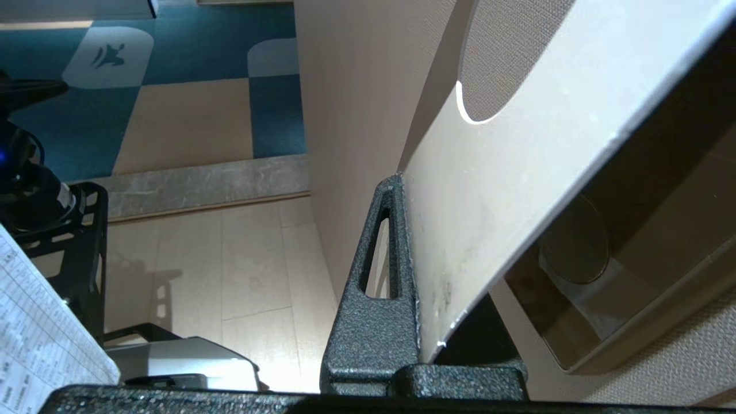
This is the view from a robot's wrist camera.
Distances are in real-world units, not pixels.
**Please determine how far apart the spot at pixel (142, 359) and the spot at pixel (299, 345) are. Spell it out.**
Thirty-nine centimetres.

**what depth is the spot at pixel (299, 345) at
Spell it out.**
One hundred one centimetres.

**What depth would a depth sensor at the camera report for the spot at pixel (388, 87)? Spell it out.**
Thirty-three centimetres.

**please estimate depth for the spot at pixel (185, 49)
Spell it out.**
Two hundred twenty centimetres.

